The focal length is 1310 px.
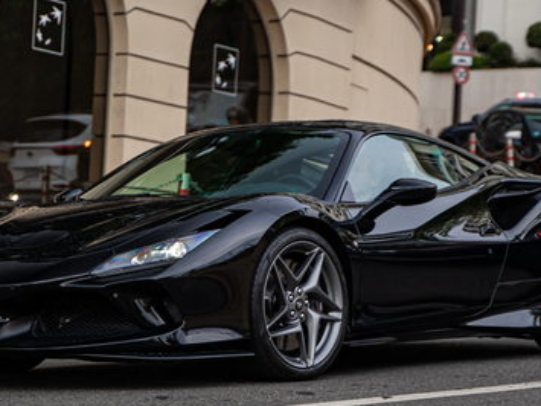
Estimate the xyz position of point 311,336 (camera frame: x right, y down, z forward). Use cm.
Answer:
(18, 59, 578)

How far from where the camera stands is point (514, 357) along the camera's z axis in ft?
23.9

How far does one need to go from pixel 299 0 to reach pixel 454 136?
39.1 ft

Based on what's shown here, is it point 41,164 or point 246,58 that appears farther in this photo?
point 246,58

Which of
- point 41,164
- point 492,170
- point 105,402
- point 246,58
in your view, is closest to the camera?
point 105,402

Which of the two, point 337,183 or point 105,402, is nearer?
point 105,402

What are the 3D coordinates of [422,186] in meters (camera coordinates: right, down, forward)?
(0.71, -0.07, 6.13)

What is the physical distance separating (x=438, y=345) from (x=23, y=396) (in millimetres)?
3415

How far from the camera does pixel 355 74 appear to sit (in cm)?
1741

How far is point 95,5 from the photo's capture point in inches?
519

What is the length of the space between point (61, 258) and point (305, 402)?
1.13m

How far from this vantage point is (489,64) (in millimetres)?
40044

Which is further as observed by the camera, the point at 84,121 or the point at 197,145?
the point at 84,121

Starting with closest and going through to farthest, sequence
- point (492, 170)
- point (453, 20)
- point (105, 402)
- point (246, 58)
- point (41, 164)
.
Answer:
1. point (105, 402)
2. point (492, 170)
3. point (41, 164)
4. point (246, 58)
5. point (453, 20)

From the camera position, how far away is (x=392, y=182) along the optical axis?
6457 mm

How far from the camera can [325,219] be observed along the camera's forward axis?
19.3ft

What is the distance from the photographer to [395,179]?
6.58 meters

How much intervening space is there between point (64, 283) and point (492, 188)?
2.89 meters

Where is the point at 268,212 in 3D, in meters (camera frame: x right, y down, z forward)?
(-0.01, 0.04, 5.63)

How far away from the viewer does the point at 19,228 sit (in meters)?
5.66

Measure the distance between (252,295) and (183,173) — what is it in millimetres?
1270

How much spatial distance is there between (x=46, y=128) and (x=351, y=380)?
7539 mm

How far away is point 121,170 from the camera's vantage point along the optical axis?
7.05m
